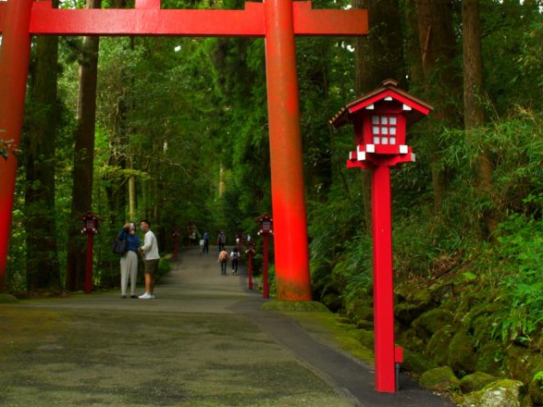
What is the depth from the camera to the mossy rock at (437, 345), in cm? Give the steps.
Edges: (446, 325), (438, 364)
True size across the line of sight: about 36.0 cm
Size in pixels = sqrt((446 - 438)^2 + (364 - 325)^2) = 40 px
Focal length: about 700 px
Distance from the camera = focal length * true size / size in pixels = 700 * 36.0 / 40 = 630.0 cm
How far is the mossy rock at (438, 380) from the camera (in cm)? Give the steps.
Edges: (420, 384), (454, 374)
True size across the line of sight: about 28.1 cm
Size in pixels = sqrt((454 - 420)^2 + (384 - 374)^2) = 35 px
Distance from the camera = focal length * true size / size in pixels = 700 * 28.1 / 35 = 562.0 cm
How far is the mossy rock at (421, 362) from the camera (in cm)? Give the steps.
Edges: (400, 366), (437, 366)
True size across the line of sight: about 32.3 cm
Size in pixels = 437 - 400 = 37 px
Distance from the camera = focal length * true size / size in pixels = 700 * 32.3 / 37 = 611.1 cm
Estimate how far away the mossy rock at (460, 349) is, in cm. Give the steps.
Edges: (461, 329), (460, 374)
True size across the line of sight: about 37.7 cm
Size in pixels = sqrt((461 - 460)^2 + (374 - 329)^2) = 45 px
Distance from the camera = focal length * true size / size in pixels = 700 * 37.7 / 45 = 586.4 cm
